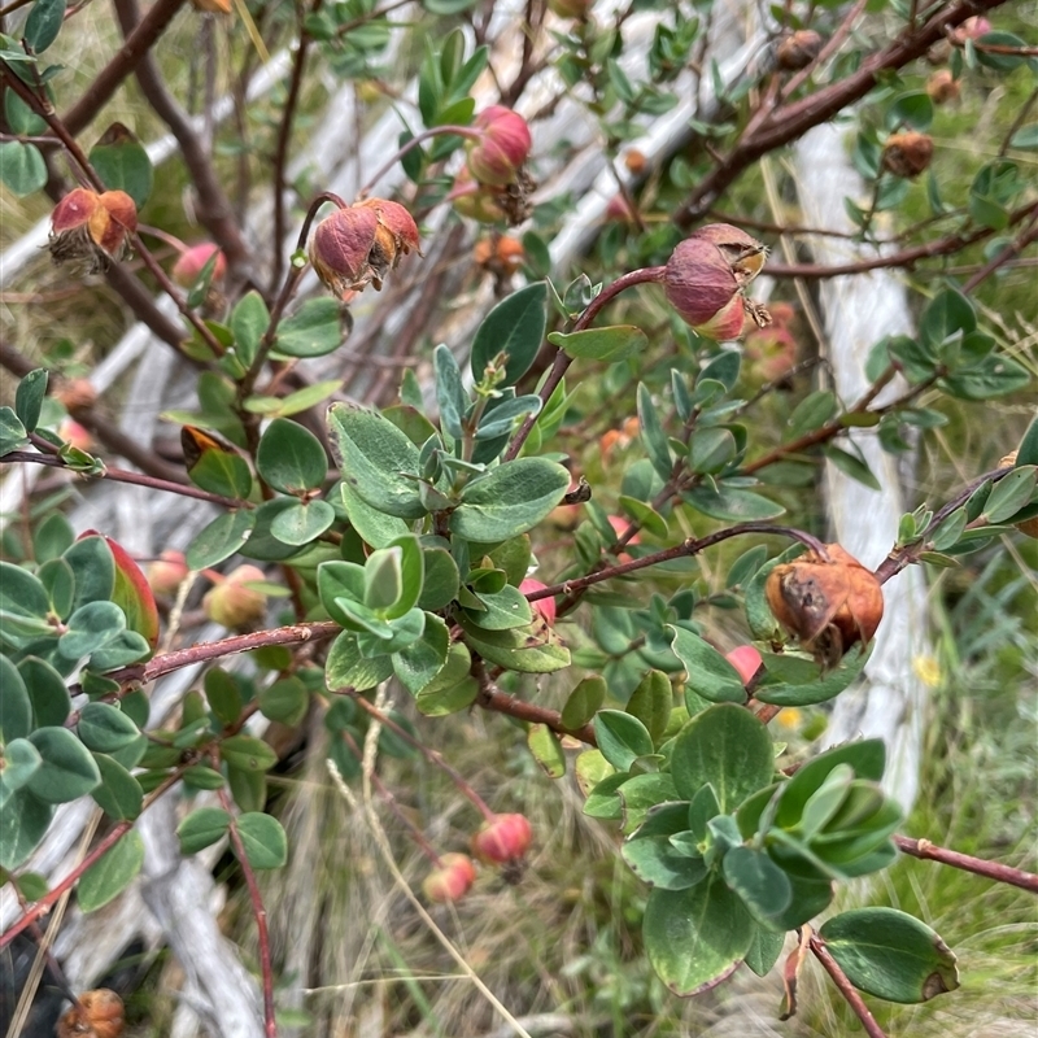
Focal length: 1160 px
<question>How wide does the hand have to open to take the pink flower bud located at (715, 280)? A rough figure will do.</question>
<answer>~0.02 metres</answer>
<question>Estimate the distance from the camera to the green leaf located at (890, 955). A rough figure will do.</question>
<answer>~0.19 metres</answer>
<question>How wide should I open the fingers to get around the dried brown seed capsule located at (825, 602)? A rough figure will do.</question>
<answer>~0.02 metres</answer>
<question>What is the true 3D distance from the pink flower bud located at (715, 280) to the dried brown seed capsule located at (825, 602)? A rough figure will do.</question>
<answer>~0.06 metres</answer>
